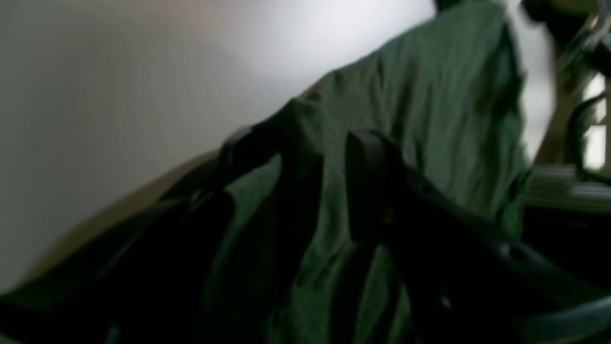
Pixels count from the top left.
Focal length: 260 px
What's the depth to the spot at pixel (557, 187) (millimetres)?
Estimated at 760 millimetres.

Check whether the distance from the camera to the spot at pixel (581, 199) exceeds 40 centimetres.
yes

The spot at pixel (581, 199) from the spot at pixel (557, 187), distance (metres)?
Looks like 0.063 metres.

